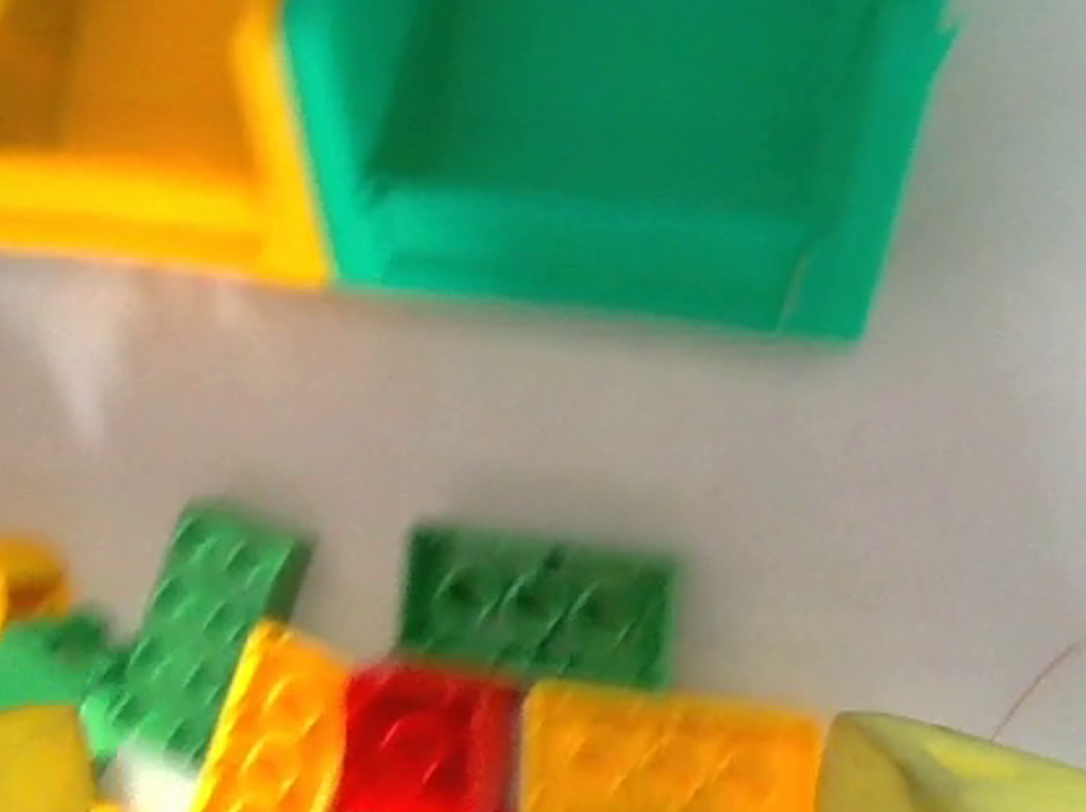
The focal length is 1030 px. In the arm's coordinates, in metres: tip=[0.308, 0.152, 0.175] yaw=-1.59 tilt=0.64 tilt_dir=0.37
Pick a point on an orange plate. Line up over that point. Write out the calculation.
Orange plate: at (673, 769)
Going straight down, the gripper lands at: (631, 616)
Error right in the picture ≈ 0.009 m
Error up in the picture ≈ -0.033 m
Picture right, in the arm's axes = (cos(yaw), sin(yaw)) = (cos(-1.59), sin(-1.59)) = (-0.019, -1.000)
Picture up, in the arm's axes = (-sin(yaw), cos(yaw)) = (1.000, -0.019)
Move = error right × picture right + error up × picture up = 0.009 × (-0.019, -1.000) + (-0.033) × (1.000, -0.019) = (-0.033, -0.008) m
Target = tip + move = (0.308, 0.152) + (-0.033, -0.008) = (0.275, 0.144) m
Length of the move = √((-0.033)² + (-0.008)²) = 0.034 m
Lined up to begin with (within 0.02 m)? 0.034 ≥ 0.02, so no
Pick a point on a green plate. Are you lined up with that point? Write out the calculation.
Green plate: at (543, 602)
Going straight down, the gripper lands at: (631, 616)
Error right in the picture ≈ -0.020 m
Error up in the picture ≈ 0.003 m
Picture right, in the arm's axes = (cos(yaw), sin(yaw)) = (cos(-1.59), sin(-1.59)) = (-0.019, -1.000)
Picture up, in the arm's axes = (-sin(yaw), cos(yaw)) = (1.000, -0.019)
Move = error right × picture right + error up × picture up = -0.020 × (-0.019, -1.000) + 0.003 × (1.000, -0.019) = (0.003, 0.020) m
Target = tip + move = (0.308, 0.152) + (0.003, 0.020) = (0.311, 0.172) m
Length of the move = √(0.003² + 0.020²) = 0.02022 m
Lined up (within 0.02 m)? 0.02022 ≥ 0.02, so no
